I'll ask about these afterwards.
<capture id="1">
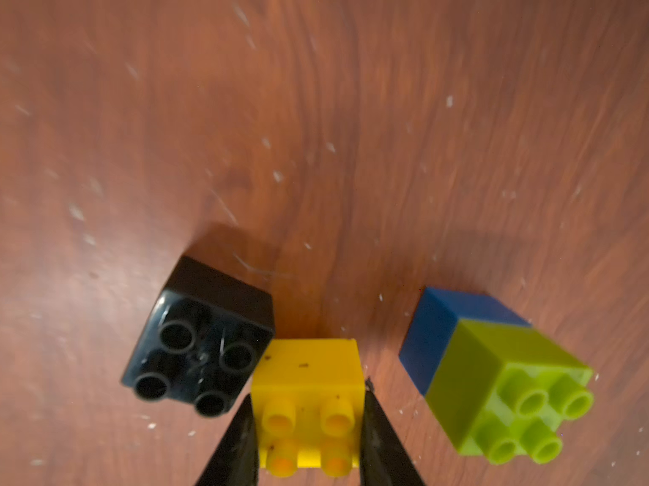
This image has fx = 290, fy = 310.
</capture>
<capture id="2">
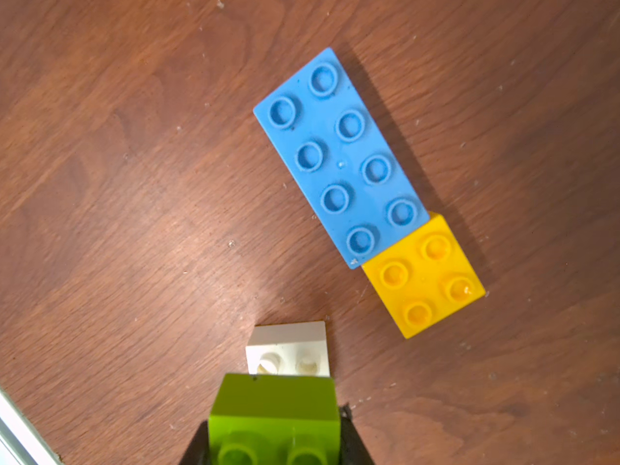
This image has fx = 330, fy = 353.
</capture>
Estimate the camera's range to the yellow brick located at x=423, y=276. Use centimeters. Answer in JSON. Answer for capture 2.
{"estimate_cm": 11.4}

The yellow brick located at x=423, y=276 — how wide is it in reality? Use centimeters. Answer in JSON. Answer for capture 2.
{"estimate_cm": 3.1}

